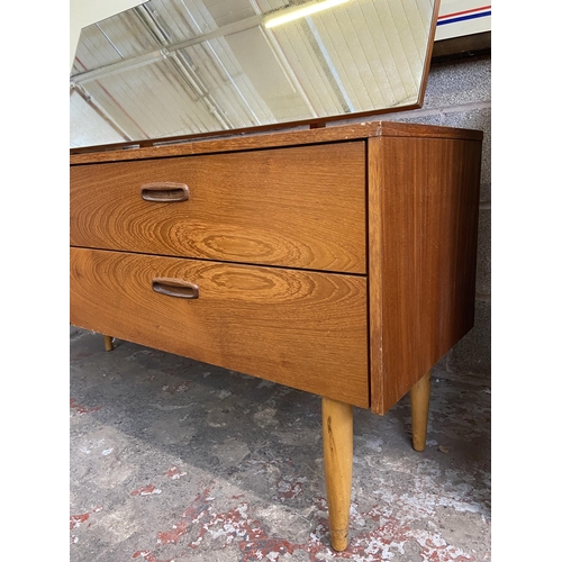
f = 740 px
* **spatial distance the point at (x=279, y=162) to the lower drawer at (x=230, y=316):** 0.30 meters
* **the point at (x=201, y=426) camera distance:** 1.69 meters
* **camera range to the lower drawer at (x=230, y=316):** 1.33 meters
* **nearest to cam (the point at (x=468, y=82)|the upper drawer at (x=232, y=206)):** The upper drawer at (x=232, y=206)
